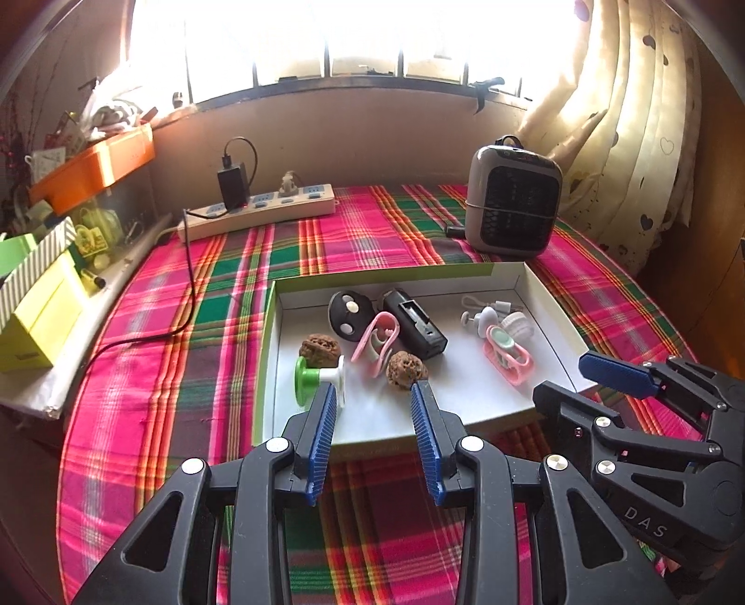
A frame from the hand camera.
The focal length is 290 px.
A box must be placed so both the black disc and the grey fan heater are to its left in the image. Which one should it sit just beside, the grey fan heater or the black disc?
The grey fan heater

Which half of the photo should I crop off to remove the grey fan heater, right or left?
Right

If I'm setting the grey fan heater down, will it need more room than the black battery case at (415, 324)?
Yes

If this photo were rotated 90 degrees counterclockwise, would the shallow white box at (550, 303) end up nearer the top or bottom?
Top

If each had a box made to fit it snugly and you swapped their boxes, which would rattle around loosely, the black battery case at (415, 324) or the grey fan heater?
The black battery case

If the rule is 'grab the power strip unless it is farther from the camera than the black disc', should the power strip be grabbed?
No

